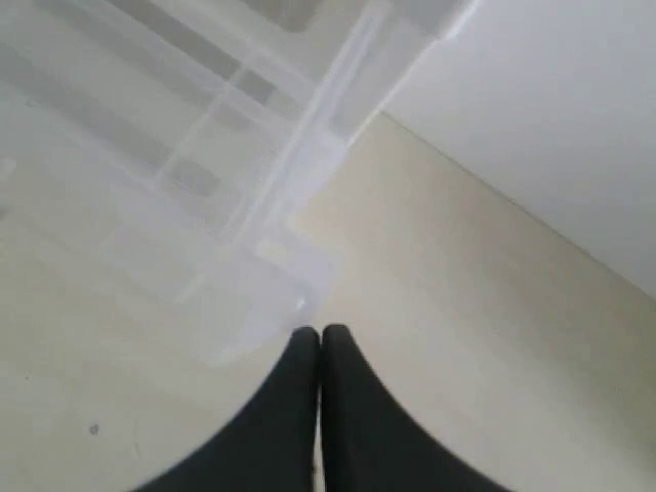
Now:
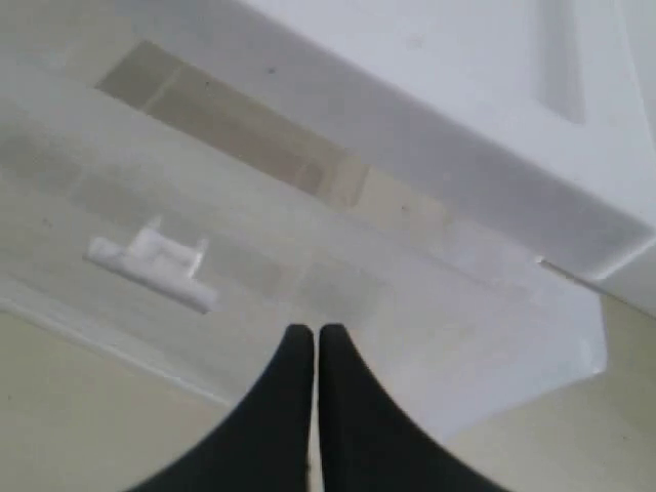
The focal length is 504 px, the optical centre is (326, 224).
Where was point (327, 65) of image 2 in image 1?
out of view
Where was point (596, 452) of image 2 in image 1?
[489, 329]
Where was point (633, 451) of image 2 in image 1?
[521, 335]
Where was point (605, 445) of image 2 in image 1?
[497, 325]
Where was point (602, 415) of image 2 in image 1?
[499, 304]
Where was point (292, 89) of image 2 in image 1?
out of view
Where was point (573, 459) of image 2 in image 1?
[469, 330]
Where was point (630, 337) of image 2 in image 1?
[535, 253]
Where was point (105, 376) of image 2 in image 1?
[85, 197]
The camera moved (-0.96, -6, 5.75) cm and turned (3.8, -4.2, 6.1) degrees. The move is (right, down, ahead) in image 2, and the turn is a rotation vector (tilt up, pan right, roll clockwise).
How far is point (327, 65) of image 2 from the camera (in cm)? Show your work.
Match in image 1: out of view, so can't triangulate
Estimated depth ≈ 9.3 cm
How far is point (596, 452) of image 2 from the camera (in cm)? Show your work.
Match in image 1: (489, 329)
Lens distortion: small
Without the rotation = (489, 329) rotated by (-3.8, 4.2, -6.1) degrees = (546, 347)
Disparity in y = 347 - 452 = -105 px
Pixels from centre = 347 - 224 = 123 px
Depth = (focal length × move down - pixels from centre × move ahead) / disparity = (504 × (-6) - 123 × 5.75) / (-105) = (-3024 - 707.25) / (-105) = -3731.25 / (-105) = 35.5 cm
